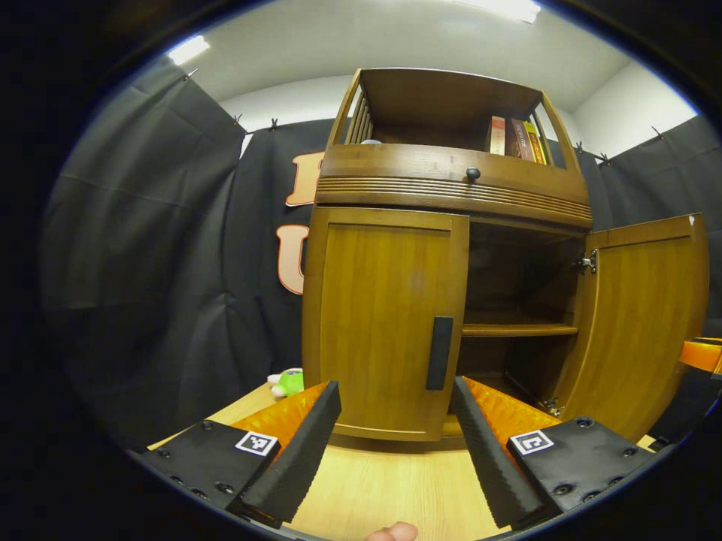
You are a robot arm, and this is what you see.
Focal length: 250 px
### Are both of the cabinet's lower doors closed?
No, one is open.

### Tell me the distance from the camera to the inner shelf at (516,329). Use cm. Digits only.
39.9

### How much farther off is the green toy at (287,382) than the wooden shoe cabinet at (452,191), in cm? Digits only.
28.0

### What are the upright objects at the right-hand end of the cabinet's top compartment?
They appear to be several books standing upright.

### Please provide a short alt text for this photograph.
A two-jawed gripper faces a wooden cabinet with one door open, set against dark curtains.

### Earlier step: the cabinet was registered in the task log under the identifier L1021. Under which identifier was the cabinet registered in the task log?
Identifier L1021.

